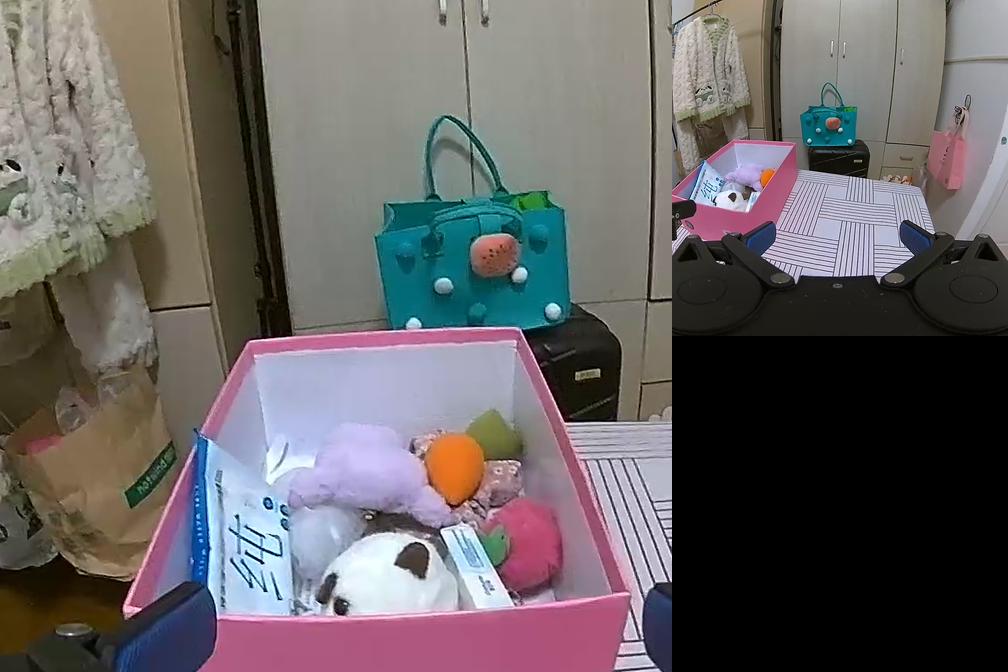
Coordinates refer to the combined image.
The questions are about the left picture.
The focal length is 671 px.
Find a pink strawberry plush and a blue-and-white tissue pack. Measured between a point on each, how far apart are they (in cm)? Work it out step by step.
Pink strawberry plush: pixel (528, 543), depth ~ 37.1 cm
Blue-and-white tissue pack: pixel (245, 543), depth ~ 34.5 cm
Gap in the image plane ~ 15.4 cm
Depth gap = 37.1 - 34.5 = 2.6 cm
Total distance = sqrt(gap in the image plane**2 + depth gap**2) = sqrt(15.4**2 + 2.6**2) = 15.6 cm
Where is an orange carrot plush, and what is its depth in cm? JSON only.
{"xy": [456, 467], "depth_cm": 43.5}
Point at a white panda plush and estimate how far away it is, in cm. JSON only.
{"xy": [389, 584], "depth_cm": 31.4}
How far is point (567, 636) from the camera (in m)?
0.249
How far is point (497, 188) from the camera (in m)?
1.113
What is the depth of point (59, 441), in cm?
100.3
